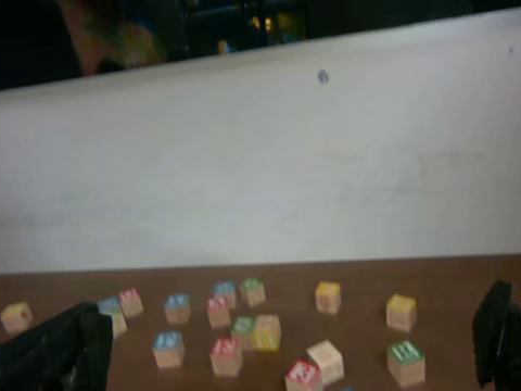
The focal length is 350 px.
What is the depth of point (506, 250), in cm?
60.9
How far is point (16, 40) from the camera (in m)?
0.674
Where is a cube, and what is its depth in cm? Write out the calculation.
Location: (405, 356)
Opposite edges: (388, 369), (424, 358)
Size in the image = √((424 - 388)² + (369 - 358)²) = 38 px
Physical size ≈ 4.3 cm
Distance from the camera = focal length · physical size / size in the image = 350 · 4.3 / 38 = 39.6 cm
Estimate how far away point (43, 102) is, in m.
0.669
